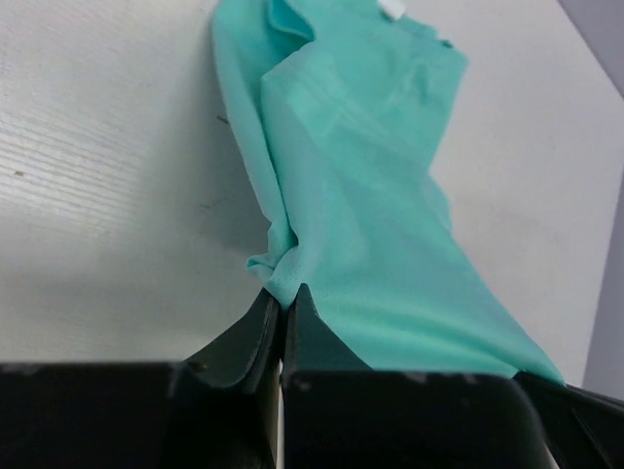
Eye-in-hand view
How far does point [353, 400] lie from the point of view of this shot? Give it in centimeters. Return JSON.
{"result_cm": 3.1}
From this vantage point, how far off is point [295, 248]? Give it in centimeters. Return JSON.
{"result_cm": 16.6}
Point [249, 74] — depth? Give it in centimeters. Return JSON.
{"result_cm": 26.8}
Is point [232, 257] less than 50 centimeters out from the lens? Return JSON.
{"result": true}
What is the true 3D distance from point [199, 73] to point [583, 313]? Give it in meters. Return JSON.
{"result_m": 0.685}
